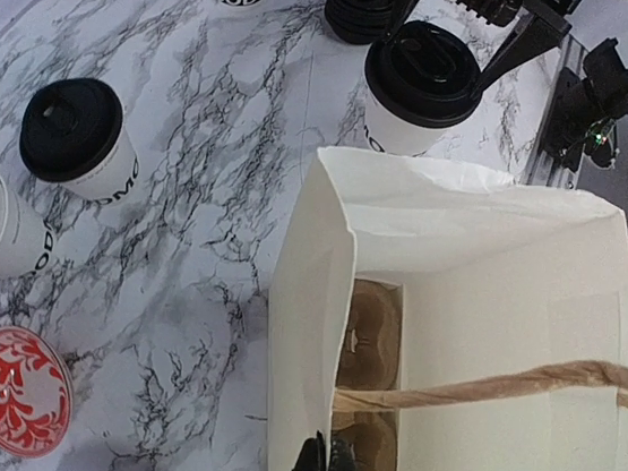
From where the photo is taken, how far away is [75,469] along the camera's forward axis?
273 millimetres

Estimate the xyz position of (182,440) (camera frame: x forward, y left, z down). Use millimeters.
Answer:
(300, 121, 185)

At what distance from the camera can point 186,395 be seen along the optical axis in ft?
1.02

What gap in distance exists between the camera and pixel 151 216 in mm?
345

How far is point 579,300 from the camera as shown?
0.592ft

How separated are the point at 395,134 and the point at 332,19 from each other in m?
0.22

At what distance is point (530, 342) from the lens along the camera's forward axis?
0.20 m

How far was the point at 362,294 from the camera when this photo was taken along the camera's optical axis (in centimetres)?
30.3

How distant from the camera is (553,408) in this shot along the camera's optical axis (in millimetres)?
180

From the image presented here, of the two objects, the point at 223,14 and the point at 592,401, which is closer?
the point at 592,401

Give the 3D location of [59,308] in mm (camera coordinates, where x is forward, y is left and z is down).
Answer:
(310, 248, 67)

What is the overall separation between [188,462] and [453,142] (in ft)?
1.43

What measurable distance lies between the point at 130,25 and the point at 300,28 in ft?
0.70

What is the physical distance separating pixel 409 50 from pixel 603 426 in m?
0.27

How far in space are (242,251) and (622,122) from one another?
0.66m

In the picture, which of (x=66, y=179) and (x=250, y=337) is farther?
(x=250, y=337)

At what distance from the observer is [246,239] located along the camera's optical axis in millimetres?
354

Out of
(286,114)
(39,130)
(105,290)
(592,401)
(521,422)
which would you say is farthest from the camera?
(286,114)

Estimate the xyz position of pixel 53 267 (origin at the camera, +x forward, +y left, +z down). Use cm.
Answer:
(31.8, 25.8, 2.9)

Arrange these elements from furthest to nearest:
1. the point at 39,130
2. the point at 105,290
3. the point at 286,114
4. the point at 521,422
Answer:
the point at 286,114
the point at 105,290
the point at 39,130
the point at 521,422

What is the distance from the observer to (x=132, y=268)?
0.33 meters

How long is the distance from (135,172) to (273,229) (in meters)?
0.14

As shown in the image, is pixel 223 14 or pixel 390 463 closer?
pixel 390 463
